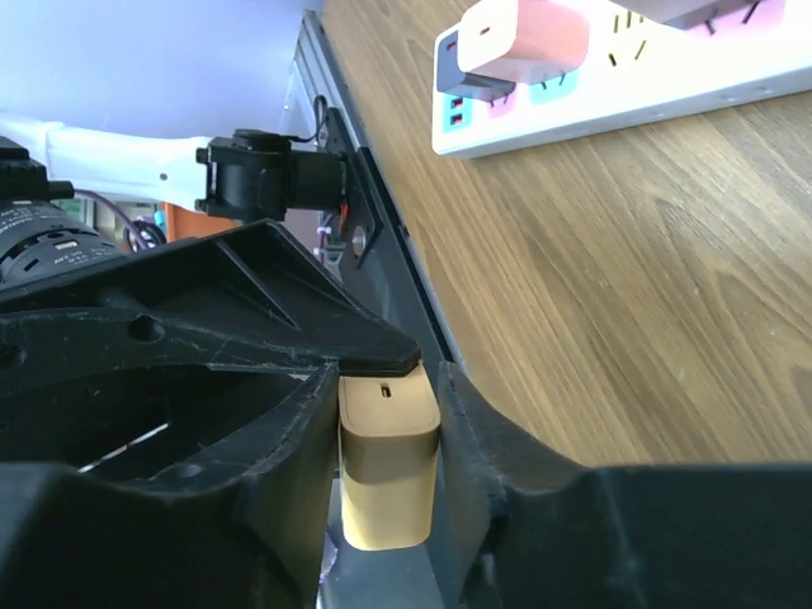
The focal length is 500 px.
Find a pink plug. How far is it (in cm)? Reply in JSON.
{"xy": [520, 41], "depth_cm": 20.6}
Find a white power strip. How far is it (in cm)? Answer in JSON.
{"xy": [647, 70], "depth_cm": 19.6}
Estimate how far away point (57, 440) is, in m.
0.16
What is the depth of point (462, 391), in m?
0.11
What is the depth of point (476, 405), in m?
0.10
